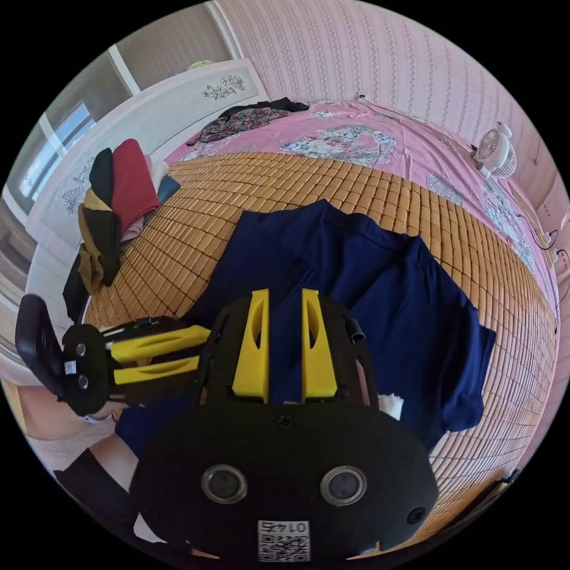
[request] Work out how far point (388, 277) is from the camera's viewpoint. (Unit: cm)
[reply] About 18.8 cm.
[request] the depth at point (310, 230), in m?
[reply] About 0.226 m.
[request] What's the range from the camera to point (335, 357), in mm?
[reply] About 70 mm.
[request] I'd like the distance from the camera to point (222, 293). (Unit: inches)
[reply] About 8.7 in.
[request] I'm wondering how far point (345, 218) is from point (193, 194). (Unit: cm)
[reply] About 38.4 cm.
